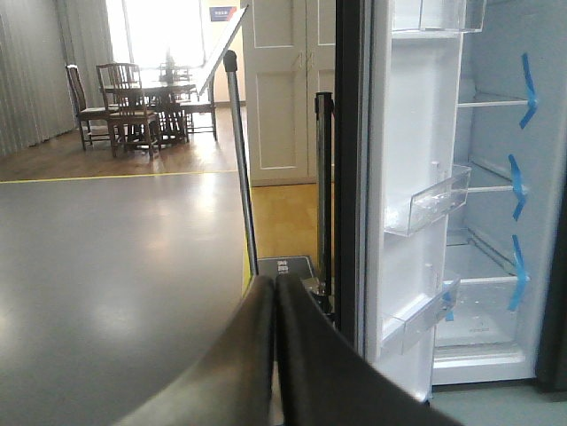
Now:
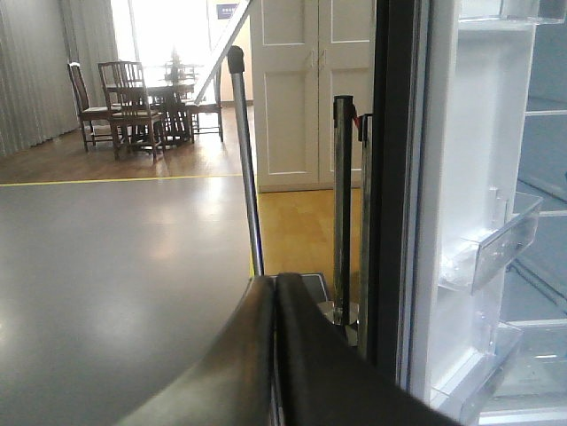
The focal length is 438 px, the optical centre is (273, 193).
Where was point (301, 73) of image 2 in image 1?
[290, 74]
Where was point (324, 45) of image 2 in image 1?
[312, 47]
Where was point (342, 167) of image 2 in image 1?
[323, 155]
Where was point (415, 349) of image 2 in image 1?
[369, 282]
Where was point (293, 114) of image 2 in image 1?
[283, 112]
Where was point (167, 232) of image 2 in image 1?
[166, 223]
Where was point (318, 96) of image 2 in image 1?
[306, 95]
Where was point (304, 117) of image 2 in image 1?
[293, 115]
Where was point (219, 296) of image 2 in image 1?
[215, 276]
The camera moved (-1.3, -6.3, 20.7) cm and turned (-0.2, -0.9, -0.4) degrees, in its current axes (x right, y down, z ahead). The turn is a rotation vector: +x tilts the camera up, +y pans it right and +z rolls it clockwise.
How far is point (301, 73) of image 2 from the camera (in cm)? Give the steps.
Match in image 1: (290, 74)
Lens distortion: small
Without the rotation = (290, 74) rotated by (0.2, 0.9, 0.4) degrees = (298, 72)
Shift in x = 298 - 301 = -3 px, too small to triangulate
Depth by eye ≈ 330.6 cm
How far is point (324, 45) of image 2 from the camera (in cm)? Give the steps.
Match in image 1: (312, 47)
Lens distortion: small
Without the rotation = (312, 47) rotated by (0.2, 0.9, 0.4) degrees = (320, 45)
Shift in x = 320 - 324 = -4 px, too small to triangulate
Depth by eye ≈ 324.3 cm
